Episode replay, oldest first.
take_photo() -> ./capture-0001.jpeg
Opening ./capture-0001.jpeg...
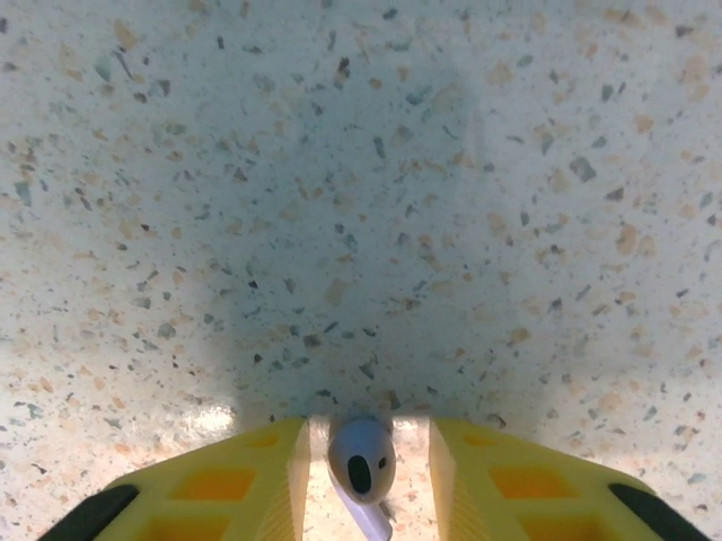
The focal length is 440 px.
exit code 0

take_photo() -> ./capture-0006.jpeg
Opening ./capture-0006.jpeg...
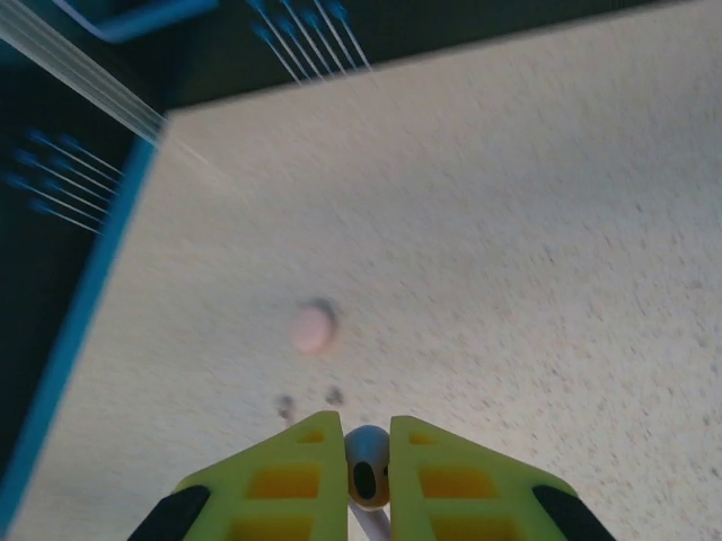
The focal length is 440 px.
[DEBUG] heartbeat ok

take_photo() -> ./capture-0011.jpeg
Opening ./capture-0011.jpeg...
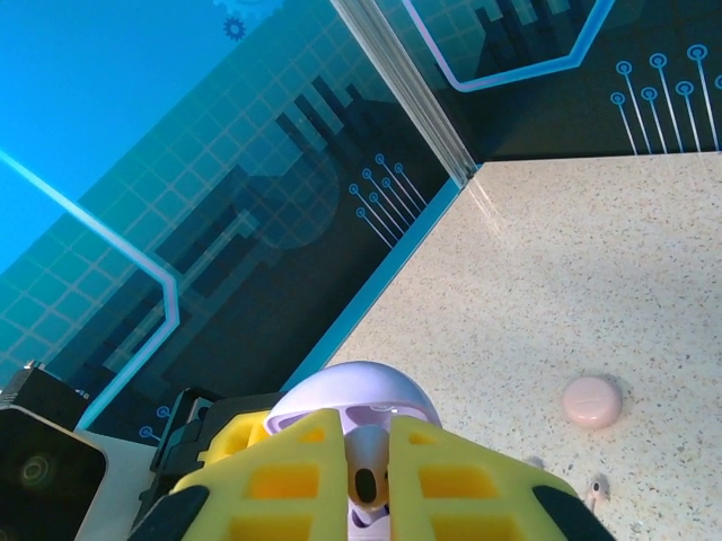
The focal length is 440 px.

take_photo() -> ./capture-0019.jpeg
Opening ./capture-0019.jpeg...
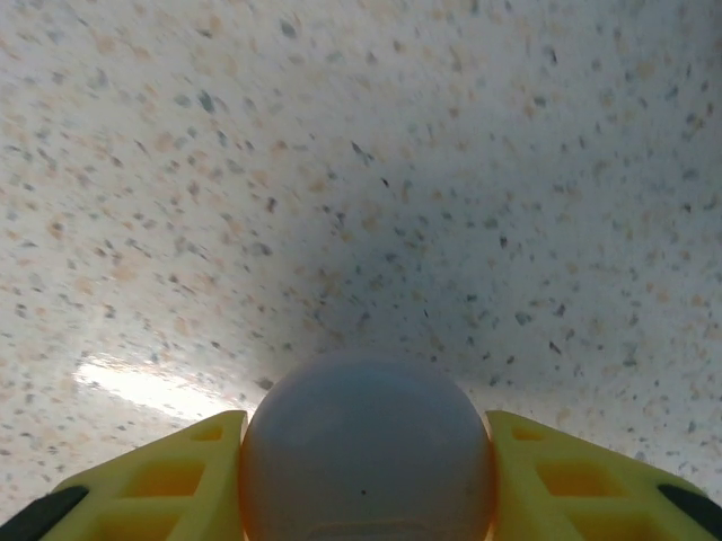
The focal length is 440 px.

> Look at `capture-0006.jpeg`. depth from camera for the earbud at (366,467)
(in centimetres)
8.8
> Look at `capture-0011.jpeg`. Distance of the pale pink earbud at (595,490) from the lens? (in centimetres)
36.0
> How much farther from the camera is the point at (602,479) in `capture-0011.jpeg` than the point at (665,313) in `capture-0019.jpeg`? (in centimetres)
25.0
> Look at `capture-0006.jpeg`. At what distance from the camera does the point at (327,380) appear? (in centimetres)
43.0
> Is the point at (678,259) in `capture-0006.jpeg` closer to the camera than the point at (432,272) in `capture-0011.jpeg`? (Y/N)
Y
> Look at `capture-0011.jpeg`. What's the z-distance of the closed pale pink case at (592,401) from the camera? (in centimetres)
39.2
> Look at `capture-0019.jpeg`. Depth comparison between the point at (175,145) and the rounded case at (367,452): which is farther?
point at (175,145)
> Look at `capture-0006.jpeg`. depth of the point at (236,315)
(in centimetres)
51.3
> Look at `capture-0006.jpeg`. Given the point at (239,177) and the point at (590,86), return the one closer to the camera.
point at (590,86)
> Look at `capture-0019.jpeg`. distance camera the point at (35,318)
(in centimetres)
11.8
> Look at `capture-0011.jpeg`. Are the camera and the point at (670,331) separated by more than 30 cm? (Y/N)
Y
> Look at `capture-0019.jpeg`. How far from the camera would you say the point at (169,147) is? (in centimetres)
11.0
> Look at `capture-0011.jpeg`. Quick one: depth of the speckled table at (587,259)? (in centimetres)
52.2
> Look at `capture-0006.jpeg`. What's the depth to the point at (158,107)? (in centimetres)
74.6
